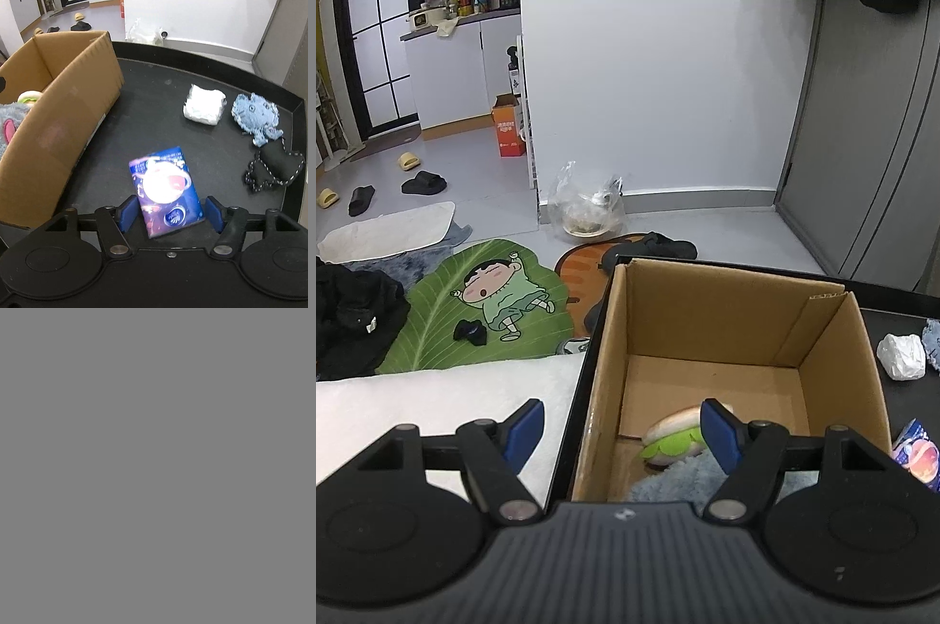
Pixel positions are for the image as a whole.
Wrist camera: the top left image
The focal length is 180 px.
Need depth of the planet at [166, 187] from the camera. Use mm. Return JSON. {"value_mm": 133}
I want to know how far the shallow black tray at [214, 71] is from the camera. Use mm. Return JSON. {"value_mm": 212}
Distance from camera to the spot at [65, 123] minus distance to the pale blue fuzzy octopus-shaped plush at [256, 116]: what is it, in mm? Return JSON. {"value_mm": -32}
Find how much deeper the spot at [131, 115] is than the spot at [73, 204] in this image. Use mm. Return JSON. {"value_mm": 41}
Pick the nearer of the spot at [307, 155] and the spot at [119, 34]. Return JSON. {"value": "spot at [307, 155]"}
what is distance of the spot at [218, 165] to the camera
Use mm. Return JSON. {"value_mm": 173}
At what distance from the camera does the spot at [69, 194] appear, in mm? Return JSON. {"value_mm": 170}
